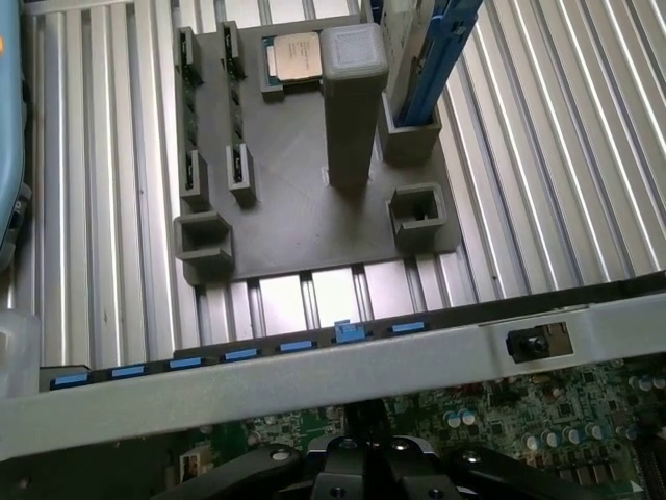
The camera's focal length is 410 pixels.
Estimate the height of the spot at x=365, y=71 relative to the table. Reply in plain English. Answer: Its height is 14.5cm.
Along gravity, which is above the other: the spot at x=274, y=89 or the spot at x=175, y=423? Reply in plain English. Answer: The spot at x=175, y=423 is higher.
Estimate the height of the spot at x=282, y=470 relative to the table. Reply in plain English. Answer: It's 19.4cm up.
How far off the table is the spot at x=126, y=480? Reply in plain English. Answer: It's 8.6cm up.
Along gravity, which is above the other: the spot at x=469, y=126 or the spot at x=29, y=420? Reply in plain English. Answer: It's the spot at x=29, y=420.
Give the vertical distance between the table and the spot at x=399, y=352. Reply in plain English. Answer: It's 17.4cm up.
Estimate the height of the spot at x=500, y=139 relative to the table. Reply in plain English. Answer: Its height is 0.0cm.
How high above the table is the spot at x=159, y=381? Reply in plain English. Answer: It's 17.4cm up.
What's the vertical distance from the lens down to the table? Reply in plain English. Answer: It's 30.2cm up.
